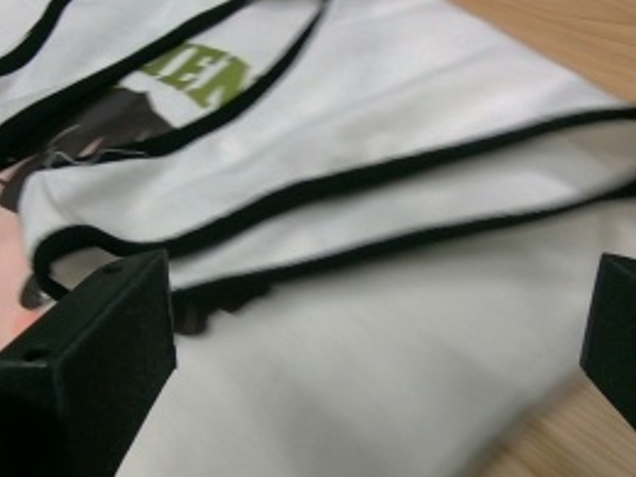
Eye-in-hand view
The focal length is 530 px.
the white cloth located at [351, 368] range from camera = 131 mm
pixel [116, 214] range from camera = 171 mm
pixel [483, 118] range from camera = 169 mm
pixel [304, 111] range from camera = 187 mm
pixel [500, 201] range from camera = 152 mm
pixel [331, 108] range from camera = 185 mm
